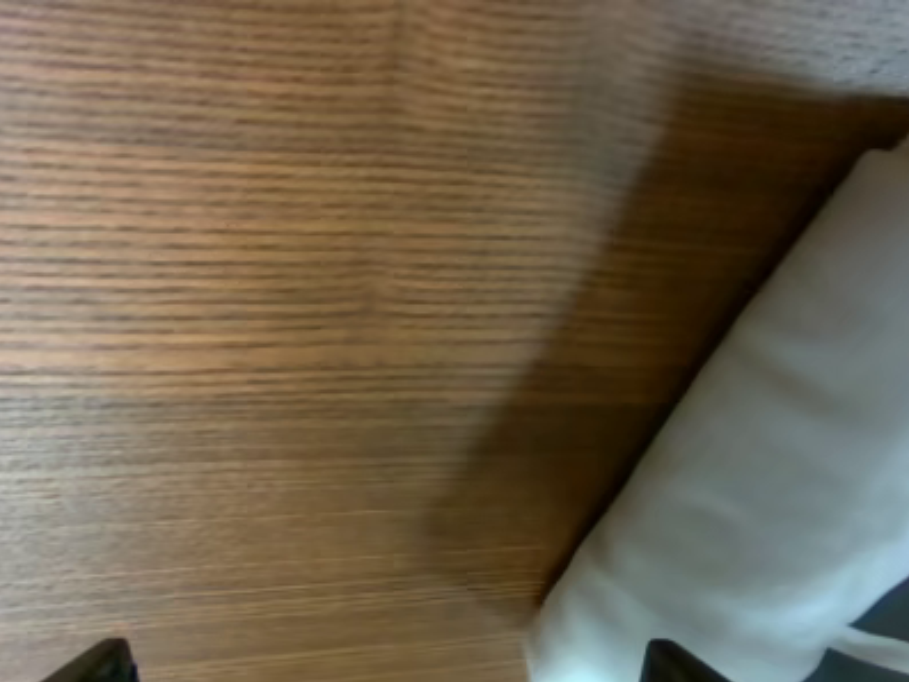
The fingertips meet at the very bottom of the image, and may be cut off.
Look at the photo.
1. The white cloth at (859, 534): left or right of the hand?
right
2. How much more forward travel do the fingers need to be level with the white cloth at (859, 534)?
50 mm
